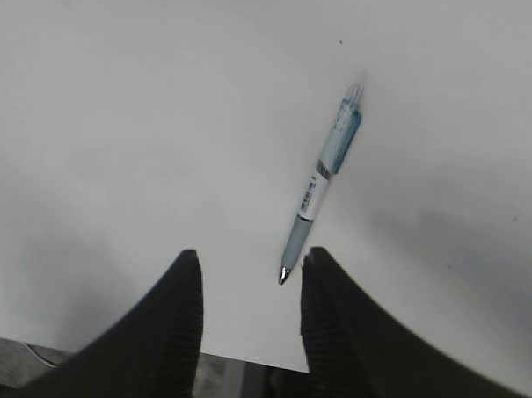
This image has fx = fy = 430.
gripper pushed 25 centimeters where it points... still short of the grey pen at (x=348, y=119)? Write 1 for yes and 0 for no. 0
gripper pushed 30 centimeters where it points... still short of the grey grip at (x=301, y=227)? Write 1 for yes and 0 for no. 0
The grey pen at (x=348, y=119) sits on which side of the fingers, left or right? Right.
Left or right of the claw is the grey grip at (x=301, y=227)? Right.
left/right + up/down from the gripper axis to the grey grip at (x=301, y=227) 3.8 centimeters to the right, 8.4 centimeters down.
